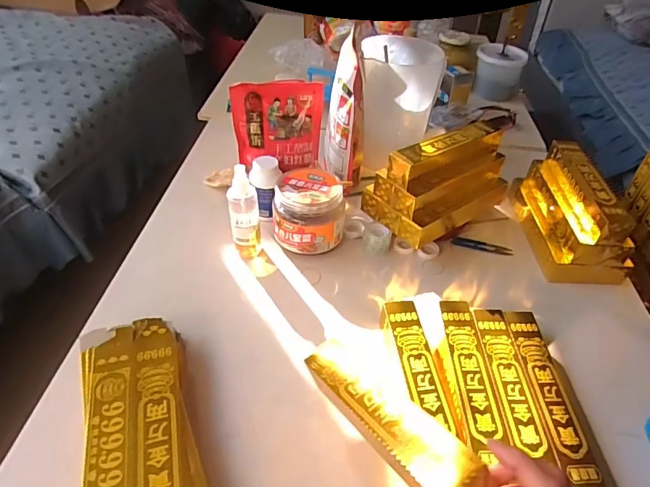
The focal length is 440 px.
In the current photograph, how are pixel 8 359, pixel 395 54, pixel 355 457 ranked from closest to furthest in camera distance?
pixel 355 457 < pixel 395 54 < pixel 8 359

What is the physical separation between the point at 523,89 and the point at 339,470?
233.0 cm

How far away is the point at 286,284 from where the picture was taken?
0.666m

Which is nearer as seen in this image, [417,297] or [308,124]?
[417,297]

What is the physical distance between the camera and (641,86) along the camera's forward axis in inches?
59.29

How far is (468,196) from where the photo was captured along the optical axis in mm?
724

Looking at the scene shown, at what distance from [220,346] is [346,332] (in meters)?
0.164

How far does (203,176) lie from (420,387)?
0.555 metres

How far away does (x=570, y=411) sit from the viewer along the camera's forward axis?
475 mm

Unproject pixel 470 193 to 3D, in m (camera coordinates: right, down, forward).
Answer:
(0.246, -0.085, 0.726)

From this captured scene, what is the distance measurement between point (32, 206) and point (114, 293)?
0.601 m

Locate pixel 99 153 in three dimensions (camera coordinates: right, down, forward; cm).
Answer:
(-62.2, -25.0, 129.4)

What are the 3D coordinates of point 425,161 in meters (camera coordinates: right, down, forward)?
(0.148, -0.120, 0.637)

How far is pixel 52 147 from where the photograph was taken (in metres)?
1.151

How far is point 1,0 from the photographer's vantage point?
1.679 metres

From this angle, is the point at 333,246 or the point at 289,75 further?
the point at 289,75

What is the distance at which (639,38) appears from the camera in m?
1.801

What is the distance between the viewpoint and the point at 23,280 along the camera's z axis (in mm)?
1082

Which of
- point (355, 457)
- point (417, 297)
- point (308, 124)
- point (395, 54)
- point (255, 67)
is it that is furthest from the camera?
point (255, 67)

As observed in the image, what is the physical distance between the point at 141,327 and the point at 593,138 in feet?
5.653

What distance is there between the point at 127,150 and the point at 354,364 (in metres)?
1.143

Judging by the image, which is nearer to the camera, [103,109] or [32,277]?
[32,277]

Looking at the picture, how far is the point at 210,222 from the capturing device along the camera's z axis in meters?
0.747
